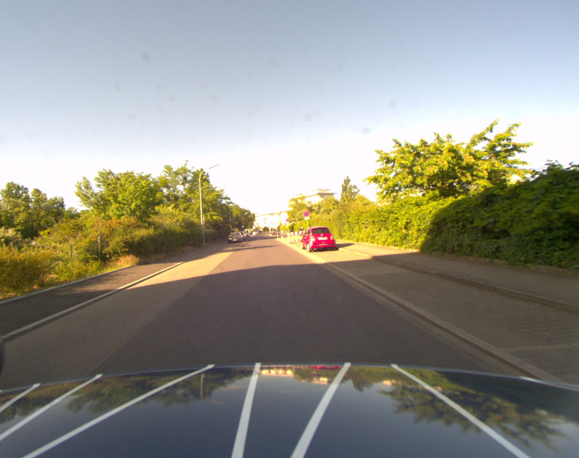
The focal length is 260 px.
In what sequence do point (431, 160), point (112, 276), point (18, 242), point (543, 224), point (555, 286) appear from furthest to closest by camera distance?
point (18, 242) > point (431, 160) > point (112, 276) > point (543, 224) > point (555, 286)

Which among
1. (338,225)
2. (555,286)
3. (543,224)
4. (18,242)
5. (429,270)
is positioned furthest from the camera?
(338,225)

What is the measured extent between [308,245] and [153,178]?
35597mm

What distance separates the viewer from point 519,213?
281 inches

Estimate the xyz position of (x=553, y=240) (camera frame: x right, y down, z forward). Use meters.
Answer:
(5.64, 0.25, 6.50)

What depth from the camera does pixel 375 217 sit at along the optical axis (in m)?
14.9

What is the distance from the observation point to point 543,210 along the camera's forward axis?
6438 mm

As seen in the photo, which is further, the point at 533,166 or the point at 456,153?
the point at 533,166

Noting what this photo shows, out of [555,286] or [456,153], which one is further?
[456,153]

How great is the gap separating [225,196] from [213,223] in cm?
1182

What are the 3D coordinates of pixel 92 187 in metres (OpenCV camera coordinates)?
(-23.47, -4.88, 28.74)

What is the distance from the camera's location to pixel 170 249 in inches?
702

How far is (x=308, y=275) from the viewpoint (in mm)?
9419

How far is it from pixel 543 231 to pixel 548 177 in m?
1.57

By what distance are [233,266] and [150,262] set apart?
5.61 metres

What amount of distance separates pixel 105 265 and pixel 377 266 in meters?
13.0

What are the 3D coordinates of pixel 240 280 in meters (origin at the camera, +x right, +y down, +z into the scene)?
(-1.68, 1.72, 8.62)

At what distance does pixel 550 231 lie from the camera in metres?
6.39

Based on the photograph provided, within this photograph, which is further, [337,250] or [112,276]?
[337,250]

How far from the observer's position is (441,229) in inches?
398

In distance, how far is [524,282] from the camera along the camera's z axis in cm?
647

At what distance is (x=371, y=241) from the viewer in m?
16.0

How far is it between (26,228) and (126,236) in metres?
84.0
